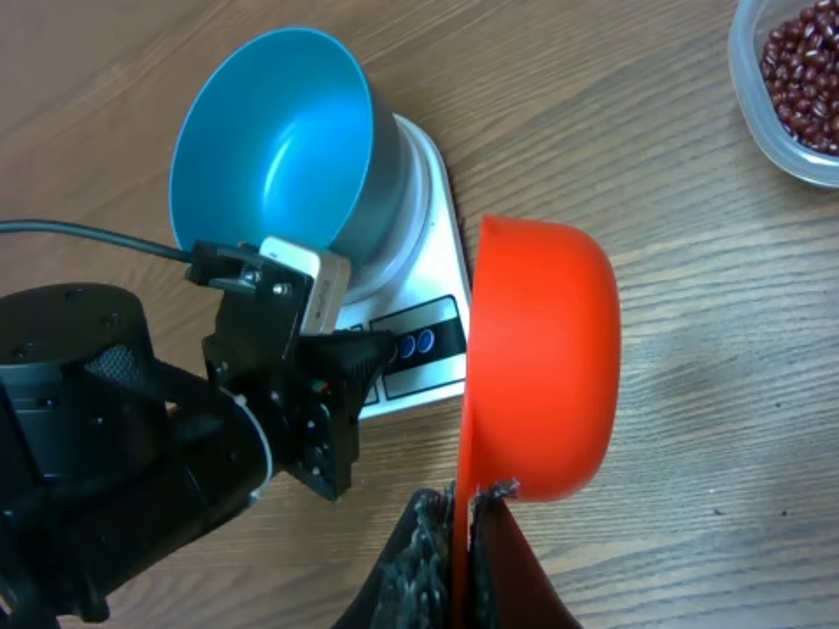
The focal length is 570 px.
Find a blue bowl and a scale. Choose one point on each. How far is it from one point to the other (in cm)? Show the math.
Blue bowl: pixel (288, 156), depth ≈ 41.4 cm
Scale: pixel (408, 298), depth ≈ 37.8 cm
Offset across the image ≈ 13.9 cm
Depth offset = 41.4 - 37.8 = 3.6 cm
Distance = √(offset across the image² + depth offset²) = √(13.9² + 3.6²) = 14.4 cm
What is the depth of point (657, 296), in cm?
33.0
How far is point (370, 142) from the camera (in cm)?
30.6
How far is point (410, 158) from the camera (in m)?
0.37
